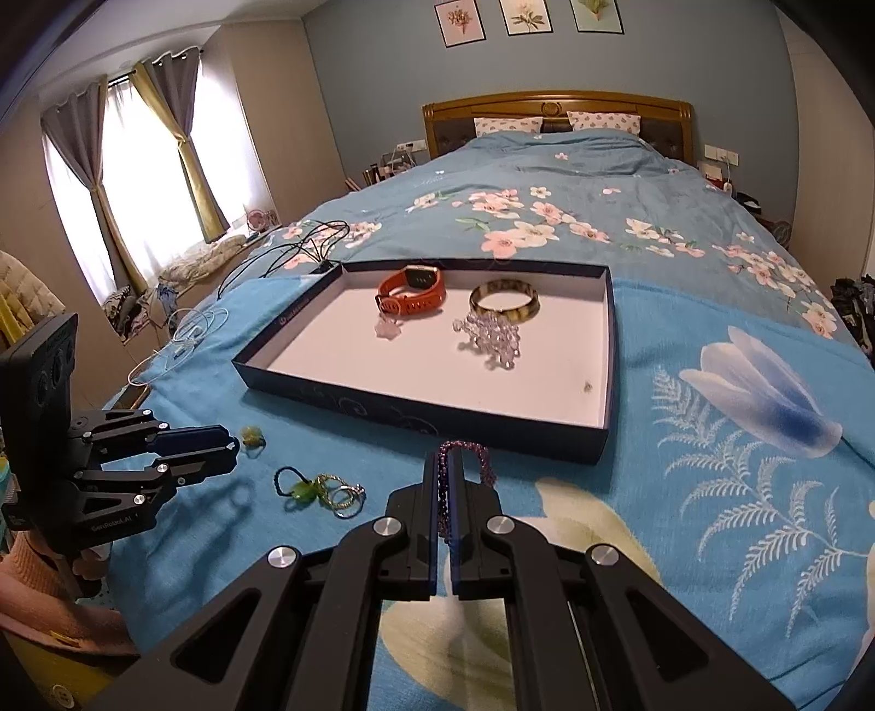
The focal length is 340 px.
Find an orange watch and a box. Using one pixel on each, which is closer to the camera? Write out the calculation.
Orange watch: at (417, 277), depth ≈ 33.7 cm
Box: at (320, 354), depth ≈ 29.6 cm
Comparison: 29.6 < 33.7
Closer: box
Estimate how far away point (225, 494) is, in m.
0.195
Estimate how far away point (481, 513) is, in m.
0.087
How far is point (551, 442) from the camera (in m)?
0.166
